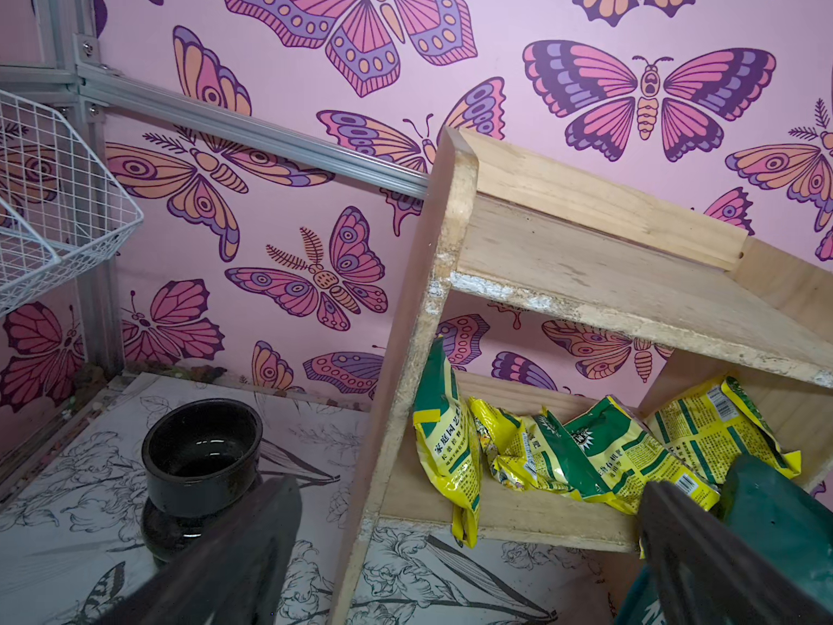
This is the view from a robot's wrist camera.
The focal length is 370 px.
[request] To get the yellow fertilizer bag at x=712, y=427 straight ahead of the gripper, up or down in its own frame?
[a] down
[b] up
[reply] a
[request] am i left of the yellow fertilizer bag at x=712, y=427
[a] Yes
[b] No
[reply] a
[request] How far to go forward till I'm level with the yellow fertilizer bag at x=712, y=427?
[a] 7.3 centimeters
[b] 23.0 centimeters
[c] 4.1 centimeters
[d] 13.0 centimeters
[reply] b
